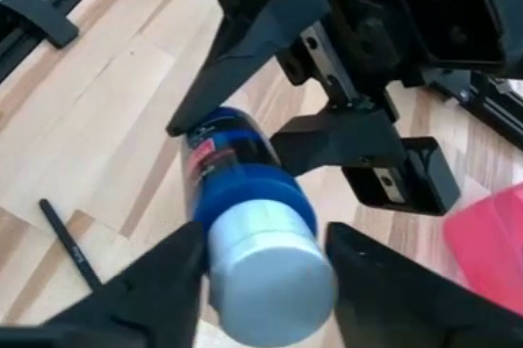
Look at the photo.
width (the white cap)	2.5 cm
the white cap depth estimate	8.8 cm
